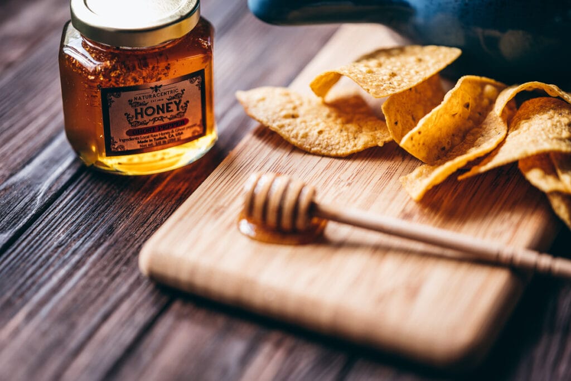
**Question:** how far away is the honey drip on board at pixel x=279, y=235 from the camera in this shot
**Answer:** roughly 14.1 inches

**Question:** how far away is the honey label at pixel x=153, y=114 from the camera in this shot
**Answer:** roughly 15.1 inches

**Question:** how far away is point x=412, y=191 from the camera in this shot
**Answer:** roughly 14.7 inches

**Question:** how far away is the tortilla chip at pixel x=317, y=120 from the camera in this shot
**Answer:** roughly 16.2 inches

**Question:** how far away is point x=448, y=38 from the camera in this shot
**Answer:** roughly 16.3 inches

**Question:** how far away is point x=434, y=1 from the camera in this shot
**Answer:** roughly 16.0 inches

